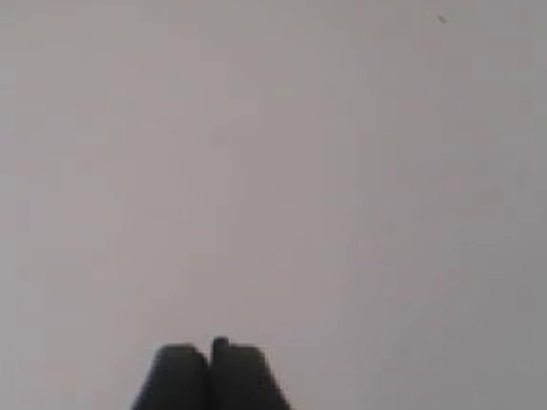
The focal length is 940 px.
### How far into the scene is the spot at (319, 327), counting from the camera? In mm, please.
approximately 290 millimetres

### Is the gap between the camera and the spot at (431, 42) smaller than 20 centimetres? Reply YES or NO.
NO

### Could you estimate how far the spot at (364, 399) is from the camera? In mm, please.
approximately 271 millimetres

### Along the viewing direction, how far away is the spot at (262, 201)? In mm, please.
approximately 330 millimetres

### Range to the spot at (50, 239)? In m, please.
approximately 0.32 metres

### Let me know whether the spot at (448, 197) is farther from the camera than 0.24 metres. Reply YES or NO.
YES

